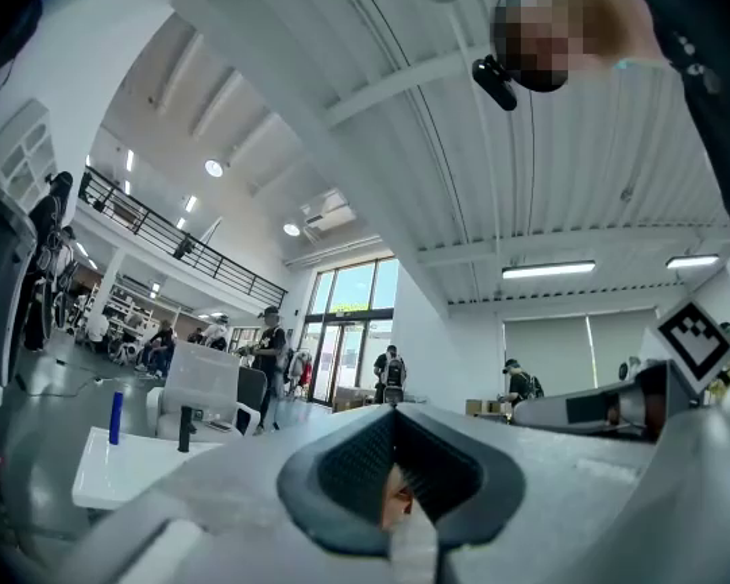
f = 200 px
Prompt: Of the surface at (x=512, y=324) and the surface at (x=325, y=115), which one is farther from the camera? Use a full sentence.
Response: Seen from the camera, of the surface at (x=325, y=115) and the surface at (x=512, y=324) the further one is the surface at (x=512, y=324).

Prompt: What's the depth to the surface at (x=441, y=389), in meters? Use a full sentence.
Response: Relative to the camera, the surface at (x=441, y=389) sits at a depth of 3.37 meters.

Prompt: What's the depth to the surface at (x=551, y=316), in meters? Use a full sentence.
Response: The surface at (x=551, y=316) appears at a camera distance of 2.86 meters.

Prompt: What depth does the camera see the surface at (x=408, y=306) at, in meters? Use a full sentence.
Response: The picture puts the surface at (x=408, y=306) at a depth of 4.46 meters.

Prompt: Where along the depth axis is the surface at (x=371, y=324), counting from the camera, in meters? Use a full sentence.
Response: The surface at (x=371, y=324) sits 5.19 meters from the camera.

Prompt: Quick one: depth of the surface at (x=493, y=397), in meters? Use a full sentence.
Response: The camera sees the surface at (x=493, y=397) at a depth of 2.86 meters.

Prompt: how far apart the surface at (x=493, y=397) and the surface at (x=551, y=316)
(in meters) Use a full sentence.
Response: The vector from the surface at (x=493, y=397) to the surface at (x=551, y=316) has a length of 1.87 meters.

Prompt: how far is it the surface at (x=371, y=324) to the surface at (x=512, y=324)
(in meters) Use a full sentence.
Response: In the real scene, the surface at (x=371, y=324) and the surface at (x=512, y=324) are separated by 3.26 meters, point to point.

